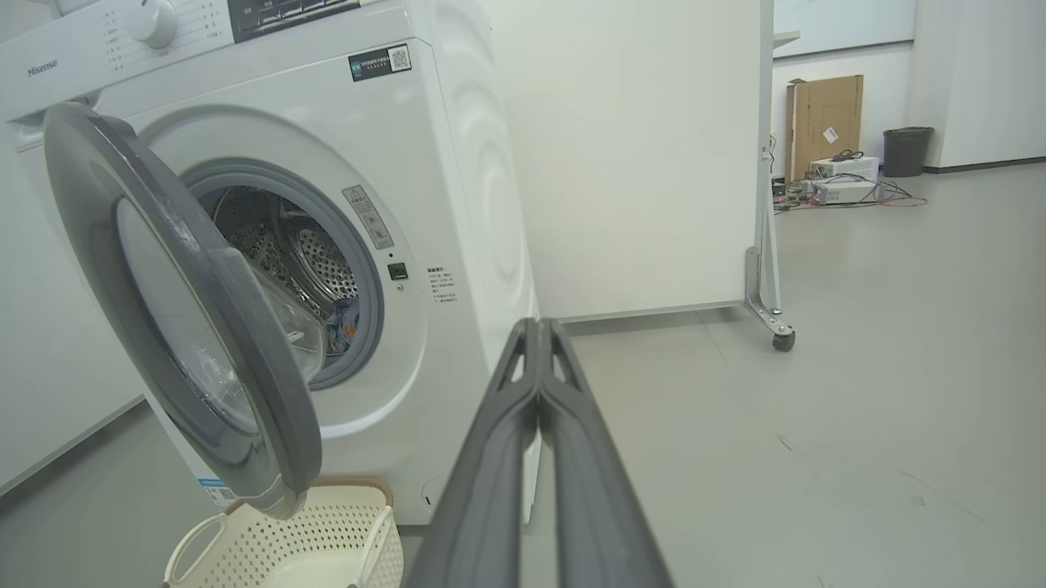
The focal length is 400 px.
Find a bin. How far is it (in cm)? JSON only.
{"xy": [905, 151], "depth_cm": 264.4}
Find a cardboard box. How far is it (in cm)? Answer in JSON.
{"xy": [825, 114], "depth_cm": 270.7}
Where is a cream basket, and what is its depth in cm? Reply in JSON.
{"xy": [327, 539], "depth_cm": 66.7}
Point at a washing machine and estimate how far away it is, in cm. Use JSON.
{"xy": [458, 204], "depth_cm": 46.6}
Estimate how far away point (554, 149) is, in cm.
100.2
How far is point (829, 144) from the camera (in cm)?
278.1
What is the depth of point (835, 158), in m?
2.766
